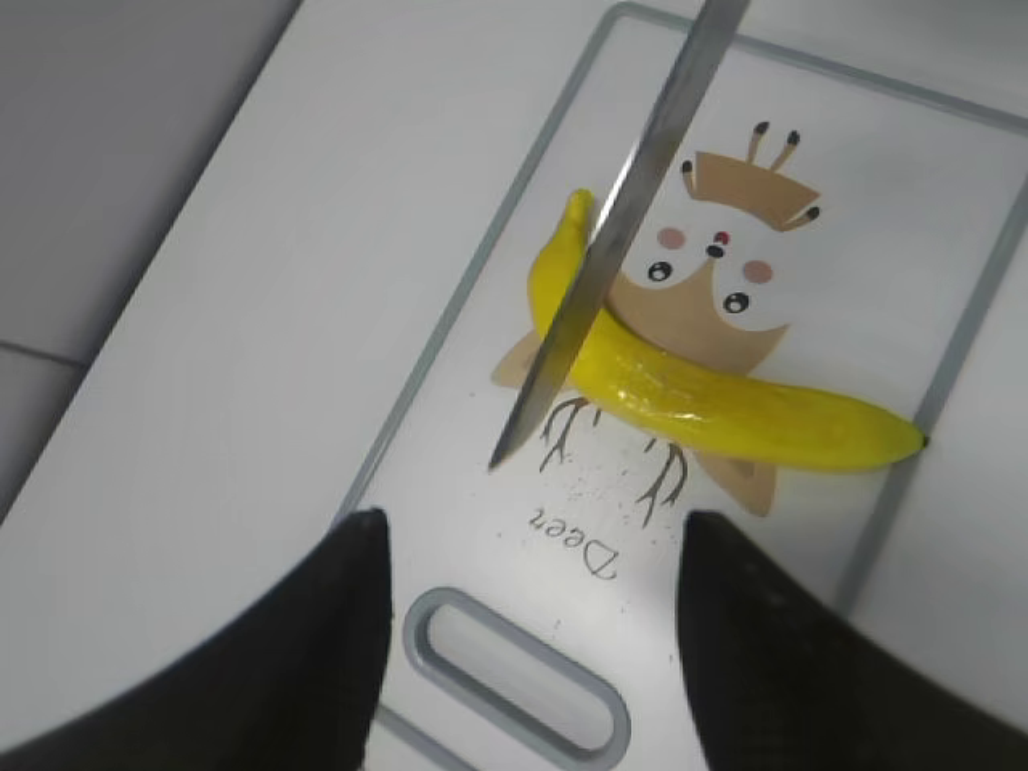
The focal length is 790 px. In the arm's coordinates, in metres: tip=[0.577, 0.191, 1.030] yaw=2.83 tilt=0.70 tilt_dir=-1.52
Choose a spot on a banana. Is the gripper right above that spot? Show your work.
Banana: at (747, 418)
Going straight down, the gripper lands at: (684, 591)
Offset right in the picture ≈ 0.032 m
Offset up in the picture ≈ 0.067 m
Picture right, in the arm's axes = (cos(yaw), sin(yaw)) = (cos(2.83), sin(2.83)) = (-0.952, 0.307)
Picture up, in the arm's axes = (-sin(yaw), cos(yaw)) = (-0.307, -0.952)
Move = offset right * picture right + offset up * picture up = 0.032 * (-0.952, 0.307) + 0.067 * (-0.307, -0.952) = (-0.051, -0.054) m
Target = tip + move = (0.577, 0.191) + (-0.051, -0.054) = (0.526, 0.137) m
Length of the move = sqrt((-0.051)^2 + (-0.054)^2) = 0.074 m
Lined up (within 0.02 m)? 0.074 >= 0.02, so no
